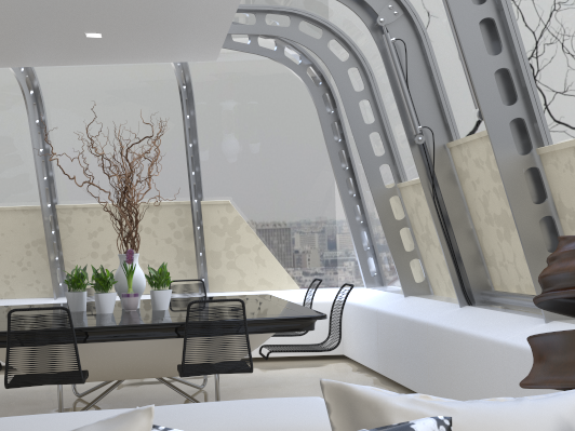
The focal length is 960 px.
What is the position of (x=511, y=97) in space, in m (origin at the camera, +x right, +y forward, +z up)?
(1.31, 5.54, 0.69)

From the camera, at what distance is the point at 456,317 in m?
6.67

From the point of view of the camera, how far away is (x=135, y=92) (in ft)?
33.4

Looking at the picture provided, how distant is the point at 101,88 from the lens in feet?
33.4

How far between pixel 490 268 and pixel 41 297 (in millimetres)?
5745

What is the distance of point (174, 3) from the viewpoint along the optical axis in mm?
6775

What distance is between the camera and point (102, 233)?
10542 millimetres

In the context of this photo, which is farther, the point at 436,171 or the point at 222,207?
the point at 222,207

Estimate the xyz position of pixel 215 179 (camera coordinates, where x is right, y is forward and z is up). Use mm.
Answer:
(-755, 10364, 374)

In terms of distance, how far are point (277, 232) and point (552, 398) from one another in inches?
339

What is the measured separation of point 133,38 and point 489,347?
394cm

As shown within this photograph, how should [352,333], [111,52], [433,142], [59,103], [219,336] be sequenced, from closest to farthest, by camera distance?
[219,336], [433,142], [111,52], [352,333], [59,103]

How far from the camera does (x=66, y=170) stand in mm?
10470

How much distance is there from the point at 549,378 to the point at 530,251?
246cm

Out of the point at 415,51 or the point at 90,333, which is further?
the point at 415,51

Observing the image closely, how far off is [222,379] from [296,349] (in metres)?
1.99

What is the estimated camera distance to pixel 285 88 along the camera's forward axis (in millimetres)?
10017

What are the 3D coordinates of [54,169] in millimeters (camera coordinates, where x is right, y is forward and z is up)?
(-2444, 10481, 481)

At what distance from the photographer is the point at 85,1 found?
6.70 metres

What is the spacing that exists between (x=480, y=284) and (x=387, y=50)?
1814mm

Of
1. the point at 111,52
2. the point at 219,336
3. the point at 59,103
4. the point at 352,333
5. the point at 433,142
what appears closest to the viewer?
the point at 219,336

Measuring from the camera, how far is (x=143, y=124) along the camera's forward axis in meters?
10.3

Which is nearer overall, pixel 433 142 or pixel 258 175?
pixel 433 142
